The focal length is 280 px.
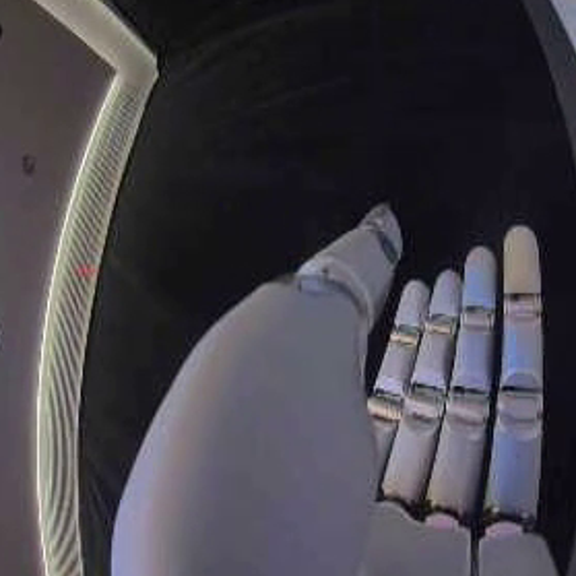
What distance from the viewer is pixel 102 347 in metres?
0.950

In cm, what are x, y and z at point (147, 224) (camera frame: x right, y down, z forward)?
(-51.6, -19.7, 96.7)

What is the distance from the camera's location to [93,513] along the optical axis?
784mm

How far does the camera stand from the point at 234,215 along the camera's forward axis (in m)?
0.705

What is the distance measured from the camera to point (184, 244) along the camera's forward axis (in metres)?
0.789

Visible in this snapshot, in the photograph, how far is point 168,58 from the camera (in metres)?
1.536

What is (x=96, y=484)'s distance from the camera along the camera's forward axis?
80.3 centimetres

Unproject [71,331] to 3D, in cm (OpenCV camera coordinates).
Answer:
(-94.0, 11.6, 101.1)

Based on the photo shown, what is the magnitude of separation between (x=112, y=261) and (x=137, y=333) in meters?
0.419

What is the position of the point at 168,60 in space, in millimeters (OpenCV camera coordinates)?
(-782, -1169, 1529)

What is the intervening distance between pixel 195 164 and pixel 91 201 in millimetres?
659

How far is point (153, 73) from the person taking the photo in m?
1.450

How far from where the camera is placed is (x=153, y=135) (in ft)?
3.967

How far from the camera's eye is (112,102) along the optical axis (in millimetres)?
1248
